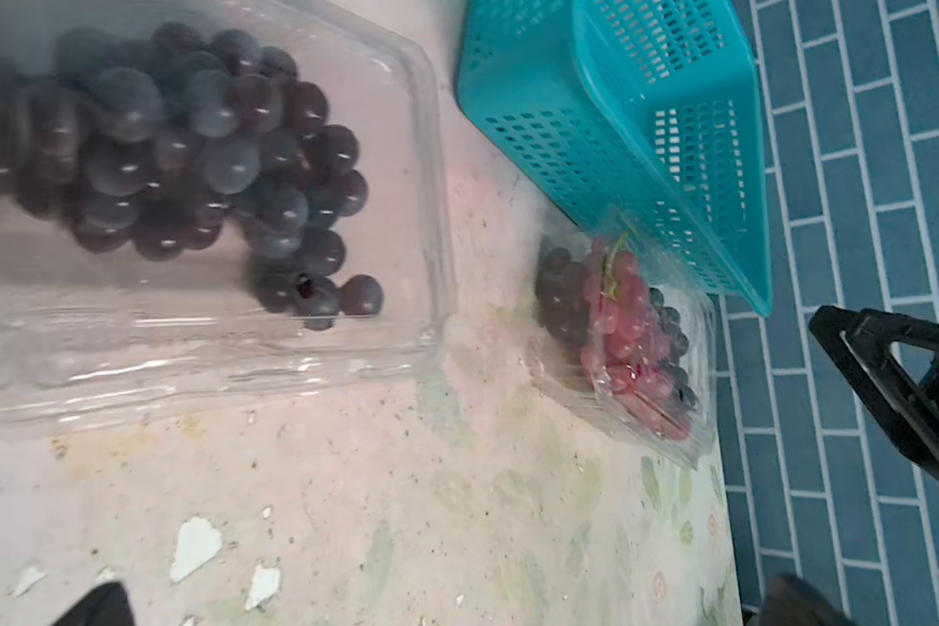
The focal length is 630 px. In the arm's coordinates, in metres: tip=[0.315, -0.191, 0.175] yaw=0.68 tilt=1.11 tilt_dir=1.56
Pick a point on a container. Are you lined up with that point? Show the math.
Container: pixel (65, 336)
Going straight down, the gripper lands at: (23, 506)
Gap right in the picture ≈ 0.004 m
Gap up in the picture ≈ 0.047 m
Picture right, in the arm's axes = (cos(yaw), sin(yaw)) = (cos(0.68), sin(0.68)) = (0.778, 0.629)
Picture up, in the arm's axes = (-sin(yaw), cos(yaw)) = (-0.629, 0.778)
Move = gap right × picture right + gap up × picture up = 0.004 × (0.778, 0.629) + 0.047 × (-0.629, 0.778) = (-0.026, 0.039) m
New position = tip + move = (0.315, -0.191) + (-0.026, 0.039) = (0.289, -0.152) m
Distance to move = √((-0.026)² + 0.039²) = 0.047 m
Lined up (within 0.02 m)? 0.047 ≥ 0.02, so no
